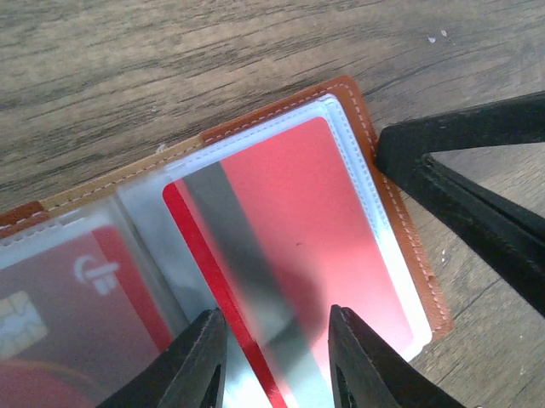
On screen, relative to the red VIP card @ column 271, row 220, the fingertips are lower.
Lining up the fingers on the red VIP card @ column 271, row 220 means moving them 0.2cm to the left and 2.8cm up.
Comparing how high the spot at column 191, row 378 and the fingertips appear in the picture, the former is lower.
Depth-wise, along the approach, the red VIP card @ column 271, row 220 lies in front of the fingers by 1.3cm.
